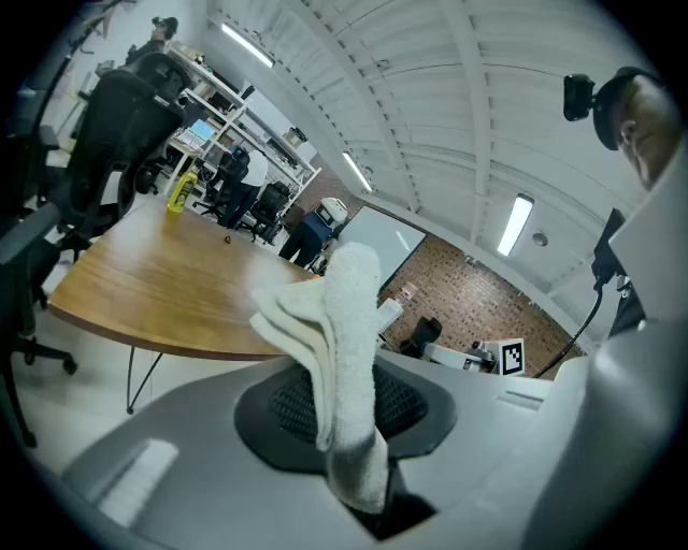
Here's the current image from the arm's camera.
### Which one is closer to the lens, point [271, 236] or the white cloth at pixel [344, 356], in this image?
white cloth at pixel [344, 356]

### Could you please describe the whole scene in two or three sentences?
This is a wide, fisheye view of a workshop or office-like room with a wooden table, black office chairs, shelving and a brick wall under a white ceiling with strip lights. A white cloth is in front of the camera, near the gripper. A few people can be seen around the room, including one wearing a dark cap at the right.

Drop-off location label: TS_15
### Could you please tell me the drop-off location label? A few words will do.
It is TS_15.

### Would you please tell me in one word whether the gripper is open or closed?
Closed

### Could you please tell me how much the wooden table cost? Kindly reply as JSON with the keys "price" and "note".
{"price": null, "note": "I'm sorry, but the price can't be told from the photo."}

